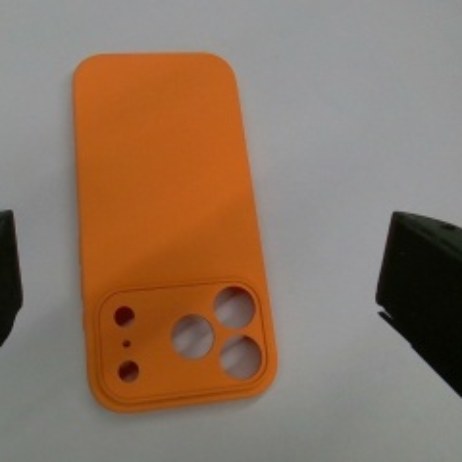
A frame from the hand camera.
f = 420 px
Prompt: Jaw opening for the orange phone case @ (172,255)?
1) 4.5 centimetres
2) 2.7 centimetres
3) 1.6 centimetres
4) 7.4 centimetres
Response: 4) 7.4 centimetres

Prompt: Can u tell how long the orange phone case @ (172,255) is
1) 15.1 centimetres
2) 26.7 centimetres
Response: 1) 15.1 centimetres

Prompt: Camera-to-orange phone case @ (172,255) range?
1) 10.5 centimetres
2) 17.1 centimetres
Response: 2) 17.1 centimetres

